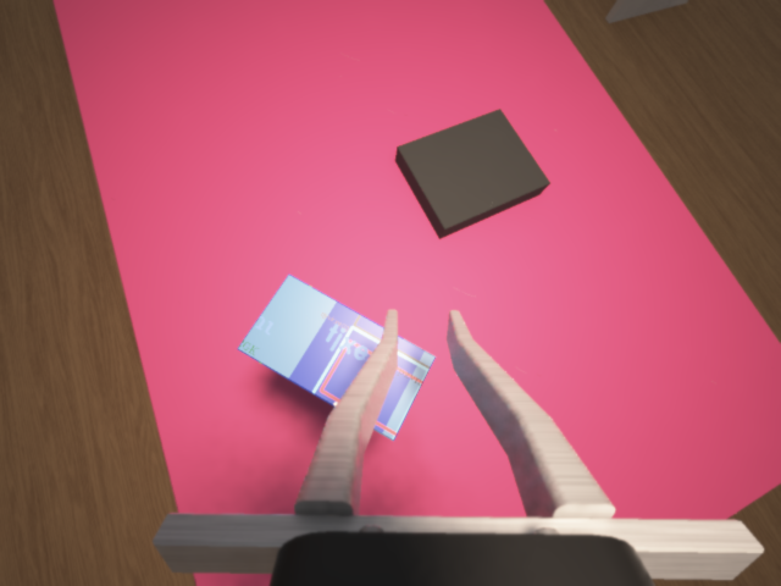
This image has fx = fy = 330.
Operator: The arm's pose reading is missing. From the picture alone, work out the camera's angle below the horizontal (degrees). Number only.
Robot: 74
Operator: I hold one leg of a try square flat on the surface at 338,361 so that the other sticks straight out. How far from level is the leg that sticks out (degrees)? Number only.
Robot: 90
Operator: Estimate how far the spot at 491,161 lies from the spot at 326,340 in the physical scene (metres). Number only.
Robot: 0.312
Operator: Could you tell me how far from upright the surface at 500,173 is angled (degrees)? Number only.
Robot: 90
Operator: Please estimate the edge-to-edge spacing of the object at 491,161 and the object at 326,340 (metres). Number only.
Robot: 0.151
